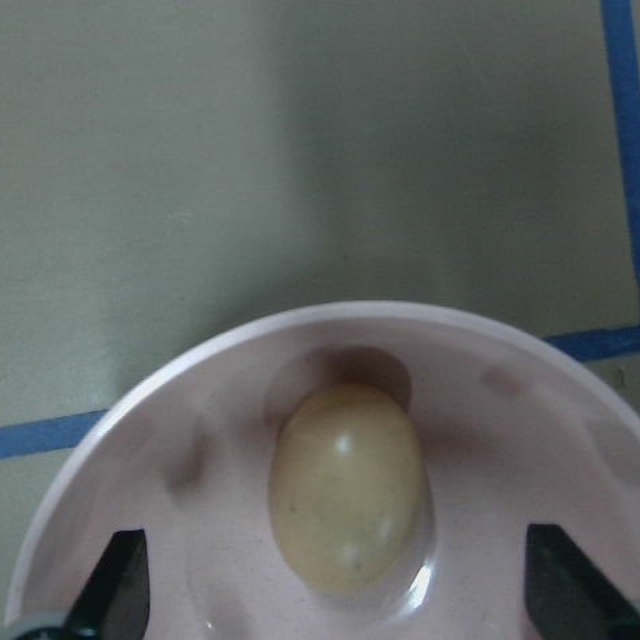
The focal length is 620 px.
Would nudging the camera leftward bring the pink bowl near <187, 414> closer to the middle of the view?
Yes
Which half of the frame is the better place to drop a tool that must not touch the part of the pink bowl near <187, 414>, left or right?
Right
